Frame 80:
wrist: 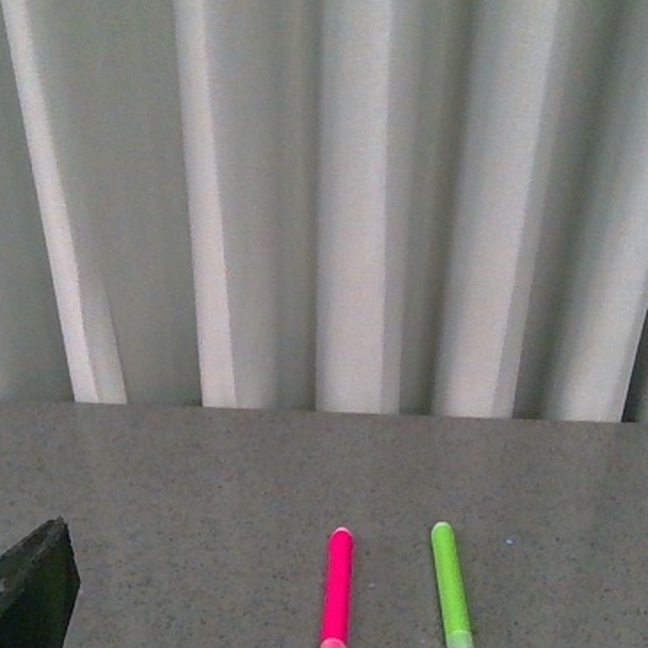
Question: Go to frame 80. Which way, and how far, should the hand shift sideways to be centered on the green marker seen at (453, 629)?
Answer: right: 0.085 m

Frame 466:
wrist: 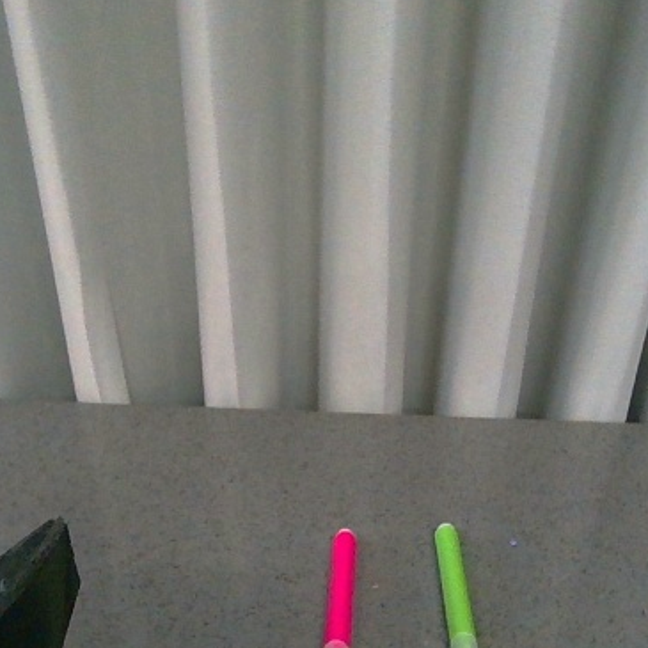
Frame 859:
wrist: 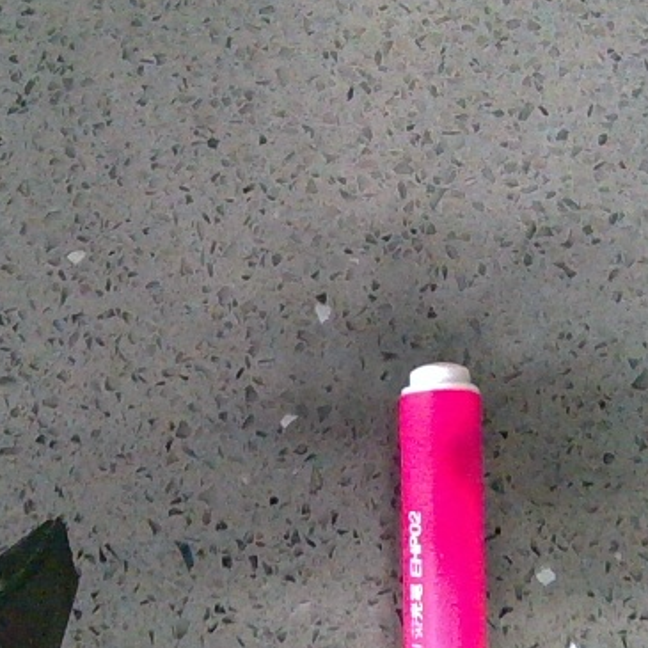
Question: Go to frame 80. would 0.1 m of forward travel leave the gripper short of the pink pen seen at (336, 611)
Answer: yes

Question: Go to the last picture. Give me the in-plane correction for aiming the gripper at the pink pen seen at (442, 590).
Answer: right: 0.018 m / down: 0.023 m

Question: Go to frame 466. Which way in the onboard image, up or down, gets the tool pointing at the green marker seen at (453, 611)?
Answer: down

